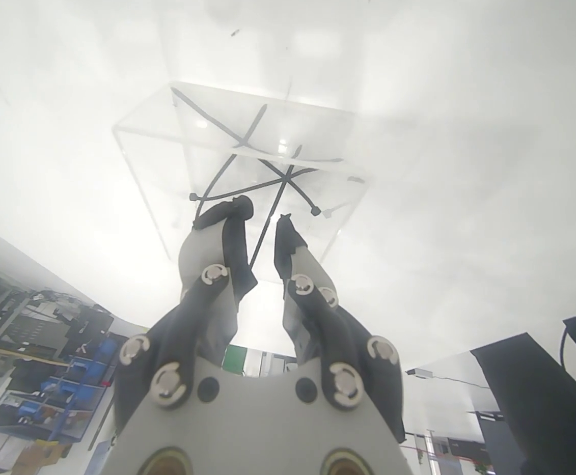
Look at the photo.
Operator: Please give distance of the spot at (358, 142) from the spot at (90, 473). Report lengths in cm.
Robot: 668.1 cm
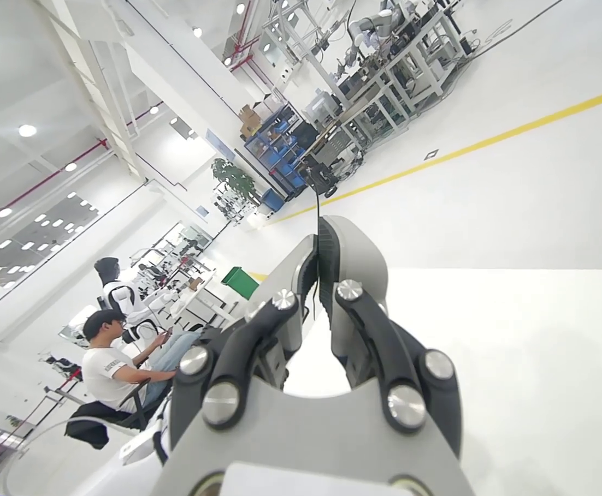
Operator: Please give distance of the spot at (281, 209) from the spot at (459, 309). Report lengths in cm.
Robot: 518.1 cm
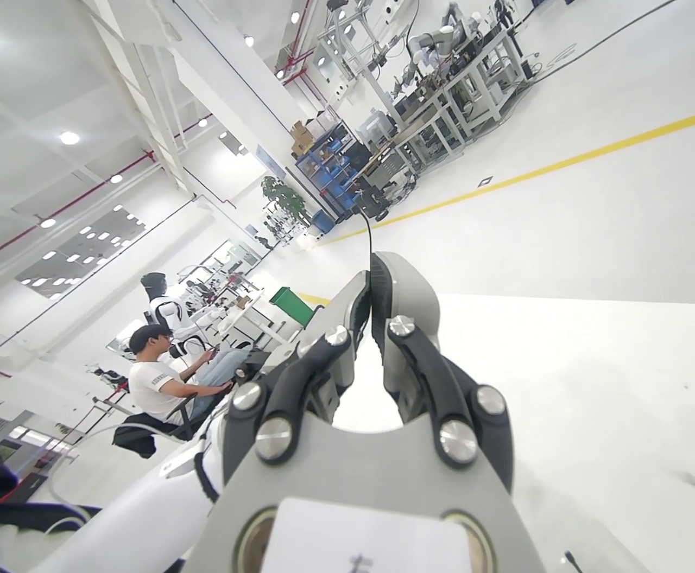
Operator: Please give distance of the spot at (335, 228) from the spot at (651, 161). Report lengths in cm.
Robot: 469.2 cm
